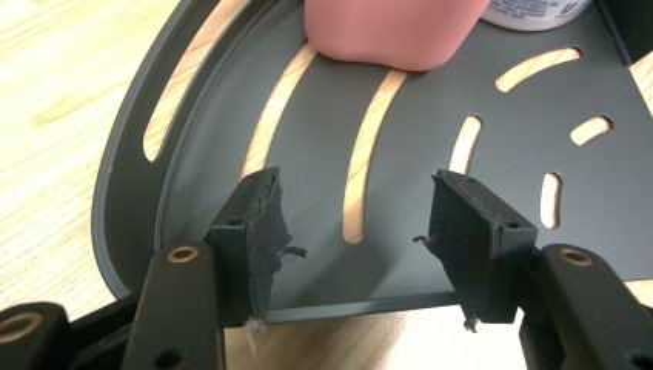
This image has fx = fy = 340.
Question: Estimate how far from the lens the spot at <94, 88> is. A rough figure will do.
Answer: 14 centimeters

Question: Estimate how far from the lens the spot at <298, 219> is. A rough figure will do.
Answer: 12 centimeters

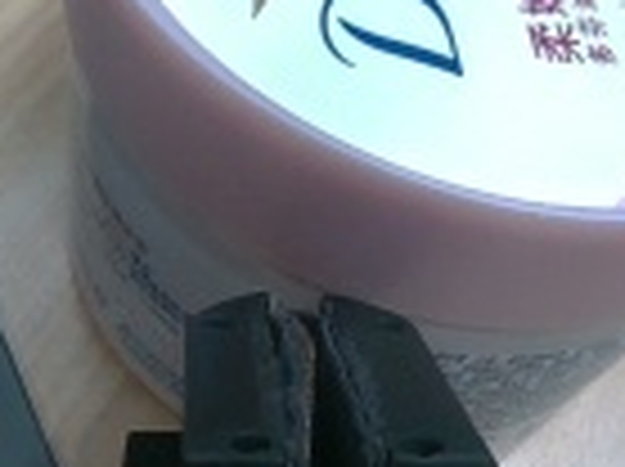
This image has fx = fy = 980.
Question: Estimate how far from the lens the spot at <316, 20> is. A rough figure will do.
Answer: 10 centimeters

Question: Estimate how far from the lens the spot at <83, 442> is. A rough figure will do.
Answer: 14 centimeters

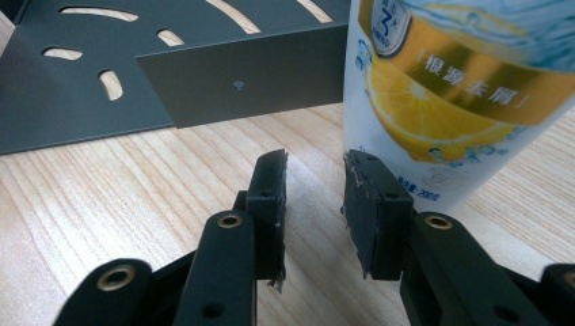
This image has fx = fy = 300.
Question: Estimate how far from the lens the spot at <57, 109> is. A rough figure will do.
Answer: 14 centimeters

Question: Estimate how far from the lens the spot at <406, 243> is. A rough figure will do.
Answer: 7 centimeters

